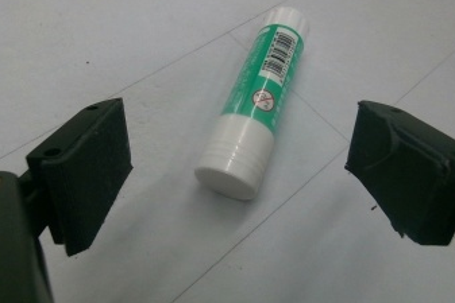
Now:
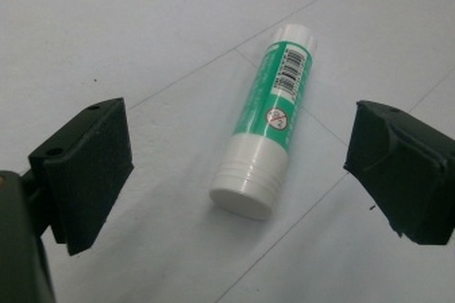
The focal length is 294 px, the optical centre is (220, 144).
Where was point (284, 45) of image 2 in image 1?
[274, 27]
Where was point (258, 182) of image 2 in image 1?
[243, 162]
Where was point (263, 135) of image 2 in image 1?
[250, 116]
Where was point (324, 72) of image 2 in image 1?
[317, 57]
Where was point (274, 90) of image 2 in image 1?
[263, 73]
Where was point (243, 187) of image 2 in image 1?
[228, 167]
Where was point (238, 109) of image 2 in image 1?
[228, 93]
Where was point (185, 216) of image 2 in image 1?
[172, 195]
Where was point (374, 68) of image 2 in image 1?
[368, 53]
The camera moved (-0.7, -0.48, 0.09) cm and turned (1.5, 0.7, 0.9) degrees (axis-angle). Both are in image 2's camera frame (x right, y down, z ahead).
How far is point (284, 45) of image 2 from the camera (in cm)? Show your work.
Match in image 1: (274, 27)
Lens distortion: small
Without the rotation = (274, 27) rotated by (-1.5, -0.7, -0.9) degrees = (268, 35)
Shift in x = 268 - 284 = -16 px
Pixels from centre = 268 - 220 = 48 px
Depth = (focal length * move right - pixels from centre * move ahead) / shift = (294 * (-0.7) - 48 * 0.09) / (-16) = (-205.8 - 4.32) / (-16) = -210.12 / (-16) = 13.1 cm
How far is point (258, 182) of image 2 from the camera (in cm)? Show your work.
Match in image 1: (243, 162)
Lens distortion: small
Without the rotation = (243, 162) rotated by (-1.5, -0.7, -0.9) degrees = (240, 169)
Shift in x = 240 - 258 = -18 px
Pixels from centre = 240 - 220 = 20 px
Depth = (focal length * move right - pixels from centre * move ahead) / shift = (294 * (-0.7) - 20 * 0.09) / (-18) = (-205.8 - 1.8) / (-18) = -207.6 / (-18) = 11.5 cm
